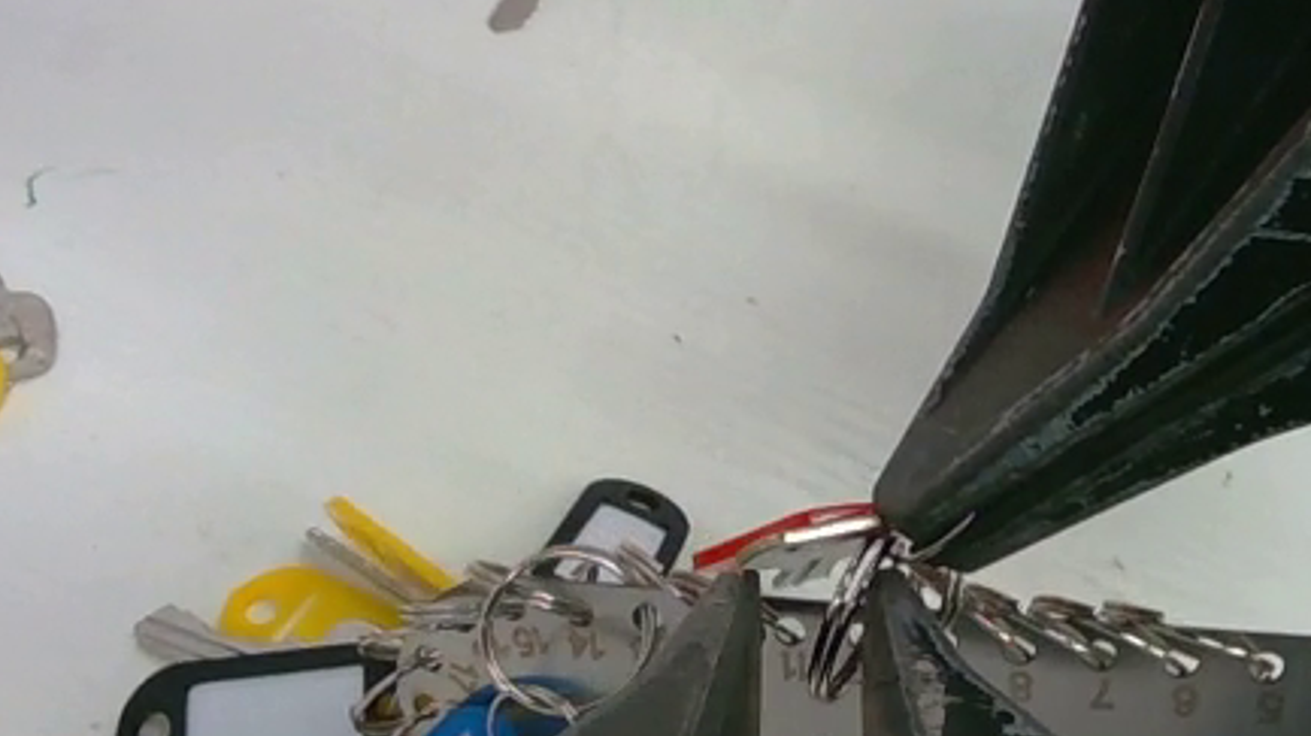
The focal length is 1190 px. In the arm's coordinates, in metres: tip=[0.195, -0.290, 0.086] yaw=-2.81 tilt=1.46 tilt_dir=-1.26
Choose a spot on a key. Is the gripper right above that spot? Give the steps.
Key: pixel (10, 319)
Spot straight below the gripper: (807, 592)
Offset right in the image ≈ -0.144 m
Offset up in the image ≈ 0.078 m
Image right, in the arm's axes = (cos(yaw), sin(yaw)) = (cos(-2.81), sin(-2.81)) = (-0.946, -0.326)
Image up, in the arm's axes = (-sin(yaw), cos(yaw)) = (0.326, -0.946)
Move = offset right × image right + offset up × image up = -0.144 × (-0.946, -0.326) + 0.078 × (0.326, -0.946) = (0.162, -0.027) m
Goal = tip + move = (0.195, -0.290) + (0.162, -0.027) = (0.357, -0.317) m
Distance to move = √(0.162² + (-0.027)²) = 0.164 m
Lined up (within 0.02 m)? 0.164 ≥ 0.02, so no
